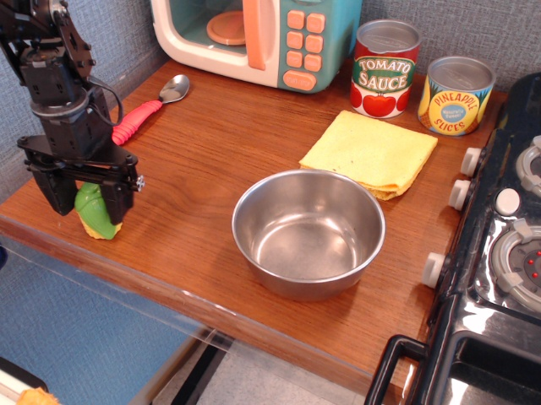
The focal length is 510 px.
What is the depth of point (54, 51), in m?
0.348
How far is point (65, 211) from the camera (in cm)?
44.0
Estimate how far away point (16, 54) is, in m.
0.350
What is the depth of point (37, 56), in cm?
34.4
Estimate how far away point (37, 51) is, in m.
0.349
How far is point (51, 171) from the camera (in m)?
0.412
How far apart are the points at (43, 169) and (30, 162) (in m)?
0.018
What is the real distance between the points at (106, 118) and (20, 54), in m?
0.077
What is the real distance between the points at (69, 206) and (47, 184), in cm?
3.6
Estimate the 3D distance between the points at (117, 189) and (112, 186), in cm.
0.5
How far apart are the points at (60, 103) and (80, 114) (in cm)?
1.8
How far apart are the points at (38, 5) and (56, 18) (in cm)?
2.3
